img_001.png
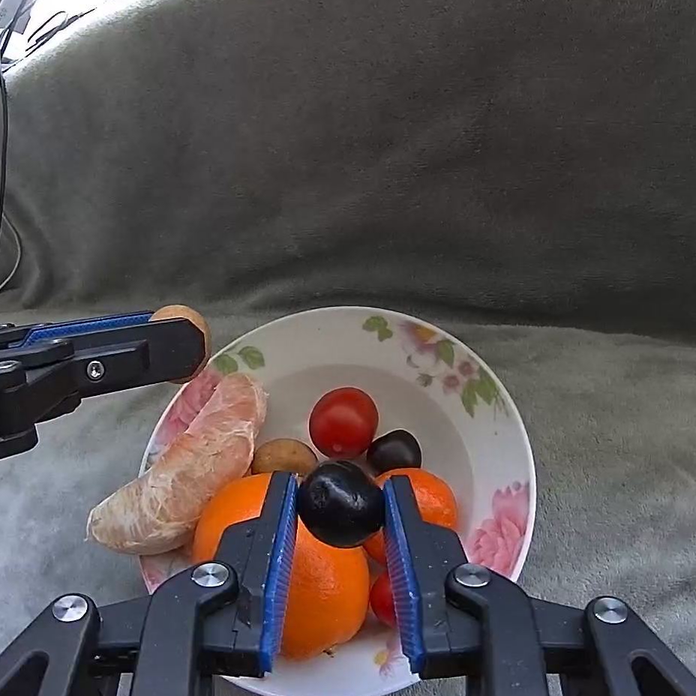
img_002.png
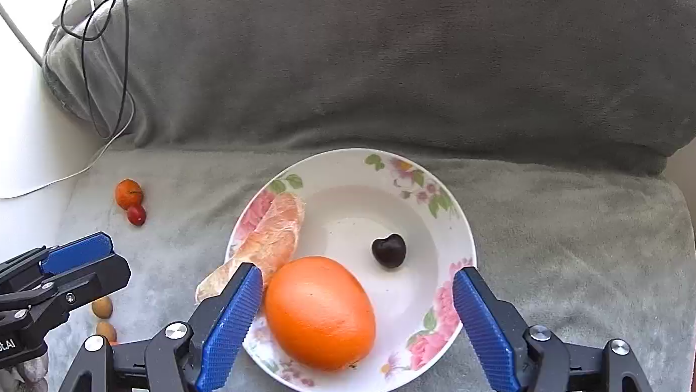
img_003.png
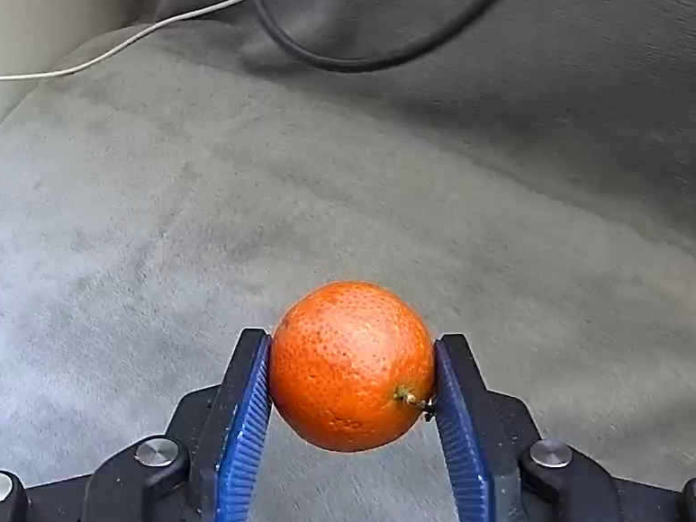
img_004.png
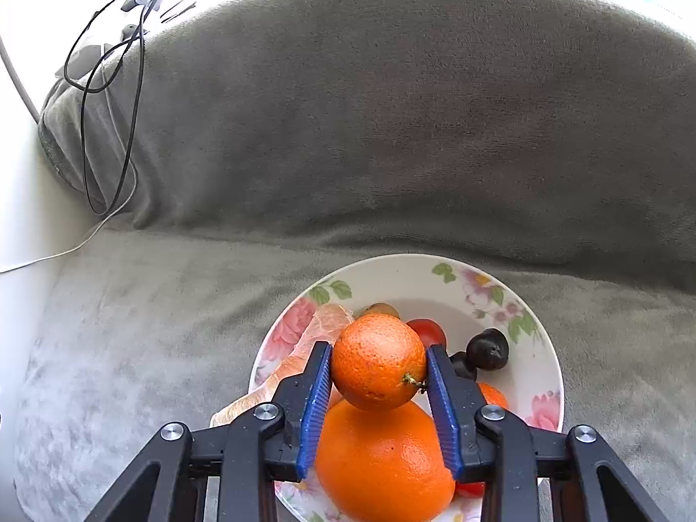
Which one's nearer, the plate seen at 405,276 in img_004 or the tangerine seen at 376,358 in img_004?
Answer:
the tangerine
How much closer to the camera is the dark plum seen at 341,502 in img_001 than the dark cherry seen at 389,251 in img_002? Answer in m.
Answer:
0.095 m
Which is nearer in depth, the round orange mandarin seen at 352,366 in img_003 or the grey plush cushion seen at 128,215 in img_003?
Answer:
the round orange mandarin
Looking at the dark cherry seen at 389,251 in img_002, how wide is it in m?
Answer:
0.024 m
